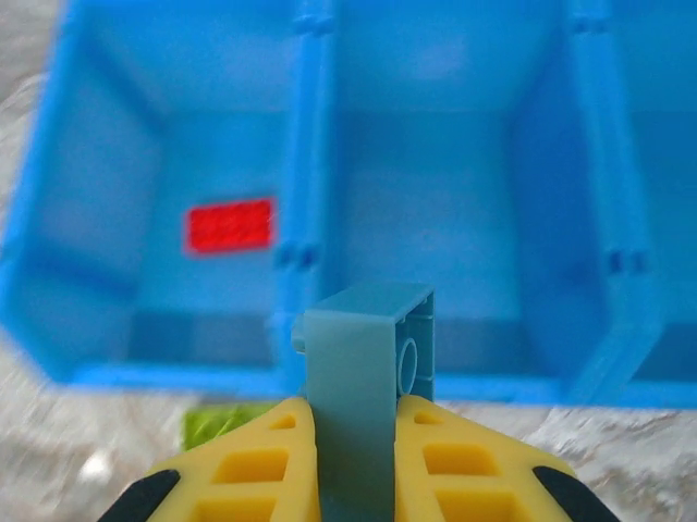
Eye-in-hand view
| range to point (490,370) | 28.7 centimeters |
| point (2,361) depth | 30.6 centimeters |
| depth reading for the light blue lego at pixel (367,359) | 7.8 centimeters |
